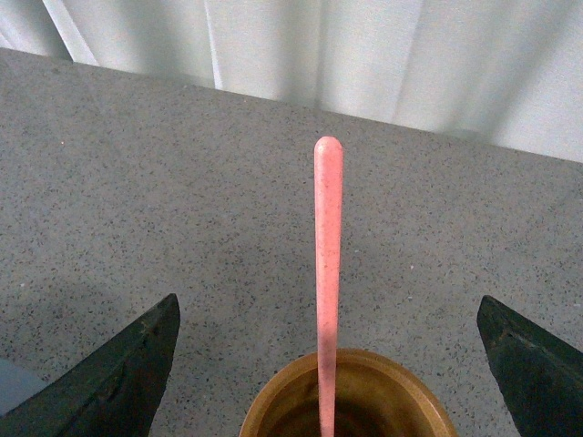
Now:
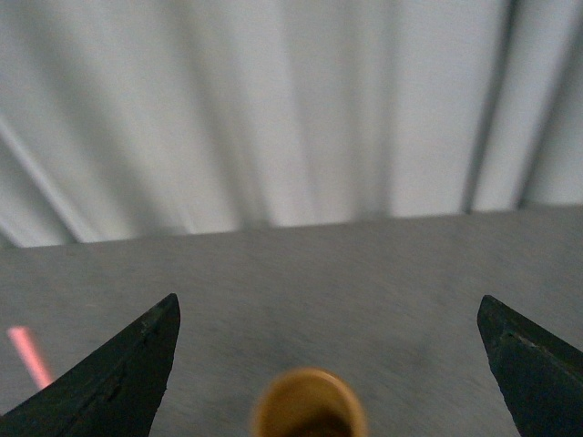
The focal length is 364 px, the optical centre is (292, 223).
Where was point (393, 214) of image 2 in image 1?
[498, 140]
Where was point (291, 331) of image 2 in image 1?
hidden
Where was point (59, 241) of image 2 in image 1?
[44, 52]
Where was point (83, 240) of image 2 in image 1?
[74, 59]
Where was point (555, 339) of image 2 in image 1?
on the gripper
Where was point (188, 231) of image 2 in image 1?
[211, 83]
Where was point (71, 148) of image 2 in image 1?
out of view
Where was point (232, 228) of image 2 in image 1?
[272, 96]
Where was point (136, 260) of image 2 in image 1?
[135, 102]
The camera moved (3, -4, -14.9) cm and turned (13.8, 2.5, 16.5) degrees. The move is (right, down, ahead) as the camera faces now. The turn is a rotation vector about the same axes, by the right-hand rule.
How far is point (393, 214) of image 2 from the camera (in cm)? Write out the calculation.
Match in image 1: (498, 140)
Lens distortion: small
Corrected for the turn = (498, 140) rotated by (-13.8, -2.5, -16.5) degrees = (452, 180)
Shift in x = 452 - 393 = 59 px
Pixels from centre = 452 - 292 = 160 px
Depth = (focal length * move right - pixels from centre * move ahead) / shift = (364 * 3 - 160 * (-14.9)) / 59 = (1092 - (-2384)) / 59 = 3476 / 59 = 58.9 cm
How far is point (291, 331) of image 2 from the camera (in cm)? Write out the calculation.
Match in image 1: hidden, so can't triangulate
Depth by eye ~ 45.4 cm
